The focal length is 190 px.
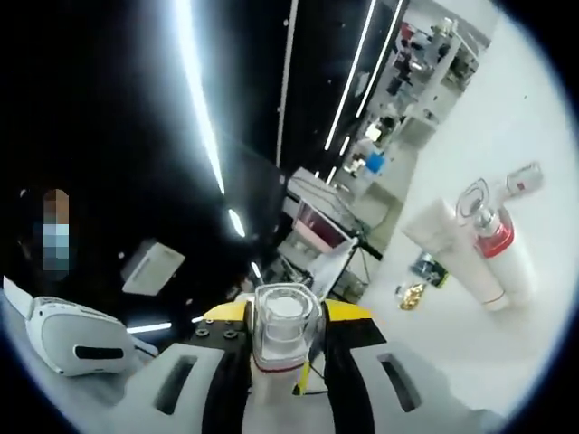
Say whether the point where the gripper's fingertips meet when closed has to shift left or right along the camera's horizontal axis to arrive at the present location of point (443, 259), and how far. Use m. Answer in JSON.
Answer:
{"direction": "right", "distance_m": 0.140}

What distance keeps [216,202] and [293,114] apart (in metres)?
2.25

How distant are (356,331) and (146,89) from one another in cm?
227.4

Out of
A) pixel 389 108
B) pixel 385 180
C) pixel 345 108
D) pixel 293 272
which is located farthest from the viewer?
pixel 345 108

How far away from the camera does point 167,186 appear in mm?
2226

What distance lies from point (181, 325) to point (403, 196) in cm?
618.8

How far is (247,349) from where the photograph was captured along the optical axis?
0.07 meters

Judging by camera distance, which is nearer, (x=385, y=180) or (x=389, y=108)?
(x=385, y=180)

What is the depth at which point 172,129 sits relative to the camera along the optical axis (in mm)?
1769

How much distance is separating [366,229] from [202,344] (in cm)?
419.9

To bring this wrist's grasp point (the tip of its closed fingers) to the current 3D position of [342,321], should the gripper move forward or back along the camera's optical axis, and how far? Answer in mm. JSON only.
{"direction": "back", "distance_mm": 49}

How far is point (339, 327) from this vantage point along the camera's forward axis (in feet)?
0.24

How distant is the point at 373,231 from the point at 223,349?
415.2 centimetres

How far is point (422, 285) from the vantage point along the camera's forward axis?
0.31 metres

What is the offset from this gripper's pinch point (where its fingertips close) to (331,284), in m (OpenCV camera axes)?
(0.137, 0.162, 0.463)

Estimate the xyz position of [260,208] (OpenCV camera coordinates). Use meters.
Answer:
(-0.115, -0.042, 0.835)

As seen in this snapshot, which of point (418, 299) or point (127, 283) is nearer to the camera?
point (418, 299)

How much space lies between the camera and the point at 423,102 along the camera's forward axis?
1.61 m

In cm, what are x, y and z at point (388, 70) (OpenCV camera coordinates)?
(246.7, -357.6, 309.2)

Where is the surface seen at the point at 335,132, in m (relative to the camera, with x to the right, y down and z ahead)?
(1.394, -2.446, 4.978)

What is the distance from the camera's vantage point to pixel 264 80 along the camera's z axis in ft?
7.54

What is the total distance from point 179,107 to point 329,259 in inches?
84.64

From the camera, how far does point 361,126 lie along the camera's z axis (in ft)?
15.10

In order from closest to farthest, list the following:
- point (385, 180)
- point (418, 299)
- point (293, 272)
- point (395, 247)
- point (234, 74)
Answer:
point (418, 299)
point (395, 247)
point (293, 272)
point (234, 74)
point (385, 180)

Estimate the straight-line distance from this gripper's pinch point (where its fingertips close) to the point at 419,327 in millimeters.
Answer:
282

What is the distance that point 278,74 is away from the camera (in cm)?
236.1
